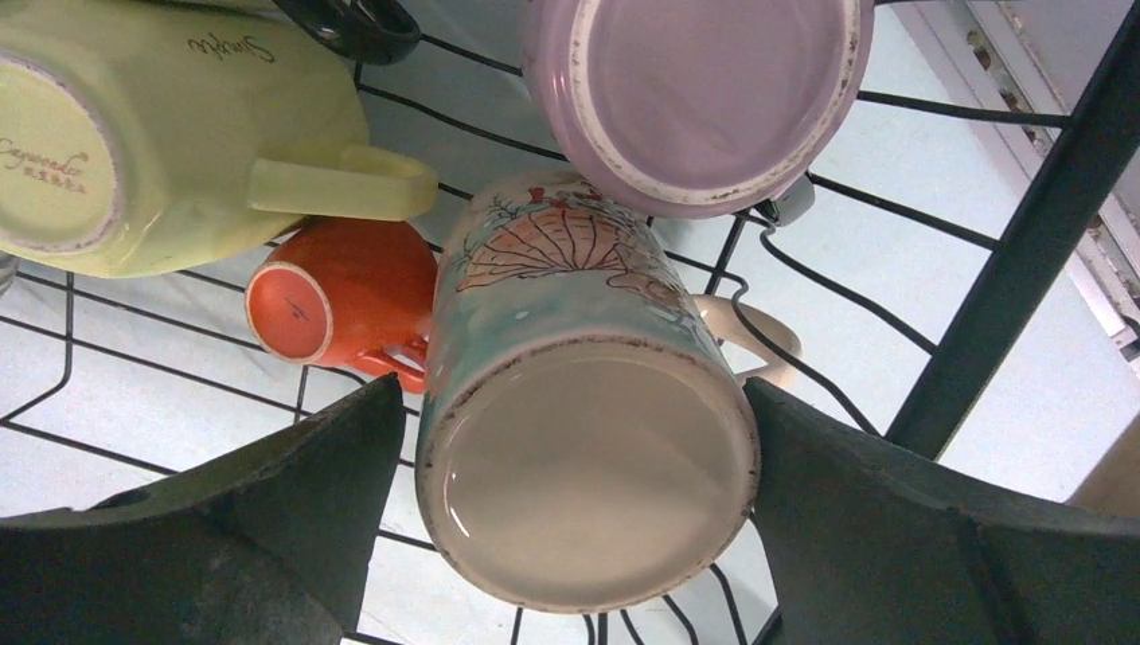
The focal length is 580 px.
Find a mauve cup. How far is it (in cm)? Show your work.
Position in the image: (694, 93)
Endpoints: (543, 109), (848, 109)
Size in pixels = 848 - 543 = 305 px
Physical size ≈ 7.7 cm
Distance from the camera = focal length * physical size / size in pixels = 580 * 7.7 / 305 = 14.6 cm
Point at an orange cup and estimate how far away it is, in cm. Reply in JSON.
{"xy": [342, 285], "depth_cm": 19.1}
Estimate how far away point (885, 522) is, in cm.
8.0
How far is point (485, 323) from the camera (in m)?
0.119
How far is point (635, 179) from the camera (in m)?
0.150
